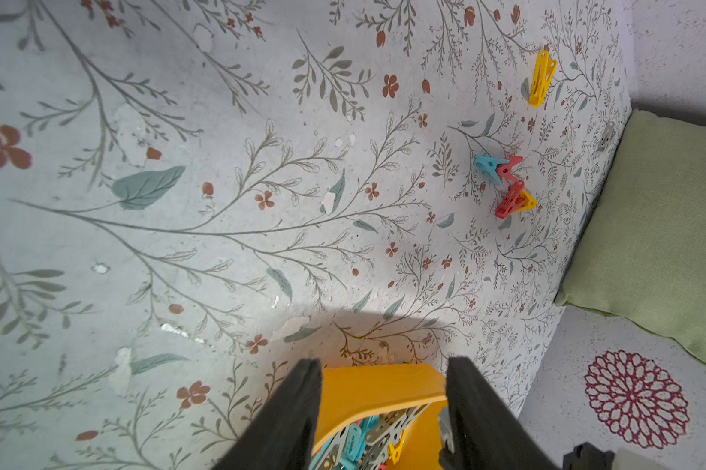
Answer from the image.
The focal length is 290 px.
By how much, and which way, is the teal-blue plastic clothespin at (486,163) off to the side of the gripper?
104 mm right.

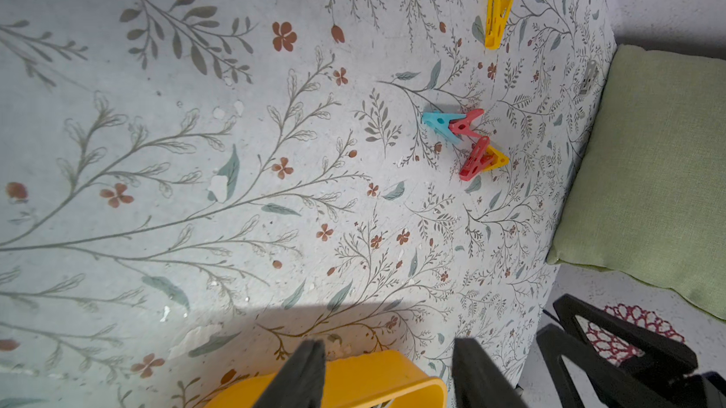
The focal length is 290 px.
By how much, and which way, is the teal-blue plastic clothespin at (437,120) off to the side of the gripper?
39 mm right.

